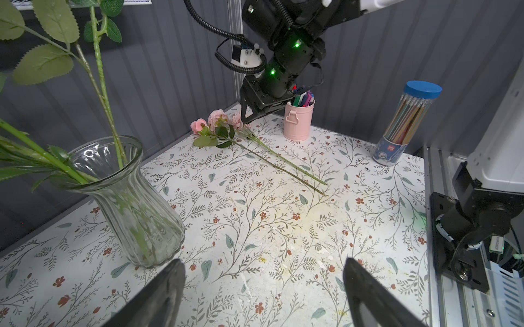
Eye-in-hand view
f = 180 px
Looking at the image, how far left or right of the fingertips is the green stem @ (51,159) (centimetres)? 21.8 centimetres to the left
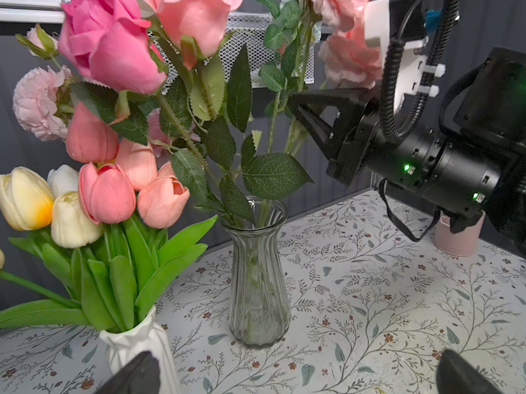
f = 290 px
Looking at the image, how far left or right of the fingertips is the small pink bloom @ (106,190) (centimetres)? 13.7 centimetres to the left
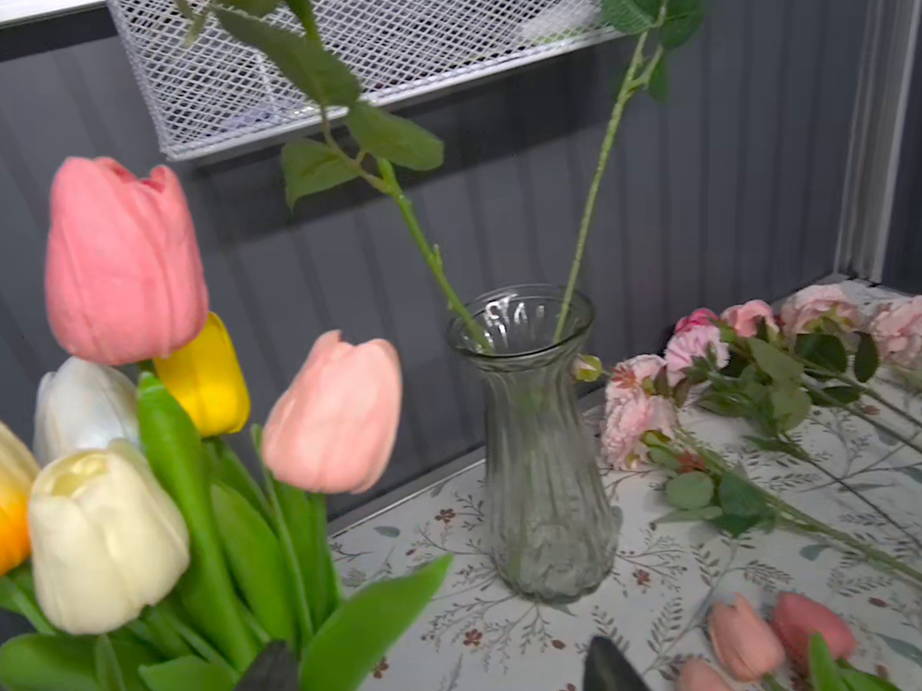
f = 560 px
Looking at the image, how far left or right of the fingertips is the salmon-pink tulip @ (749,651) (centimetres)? 19.3 centimetres to the right
